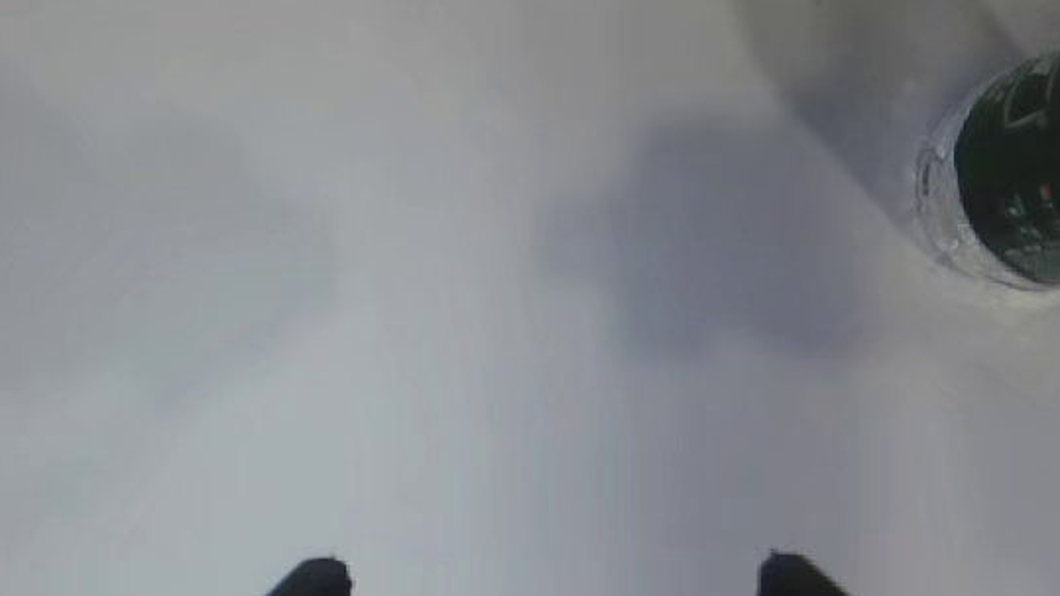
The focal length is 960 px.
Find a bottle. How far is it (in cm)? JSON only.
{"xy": [1057, 168], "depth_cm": 20.7}
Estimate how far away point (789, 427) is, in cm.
27.0
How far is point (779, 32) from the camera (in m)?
0.27
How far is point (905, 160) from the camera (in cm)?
27.2
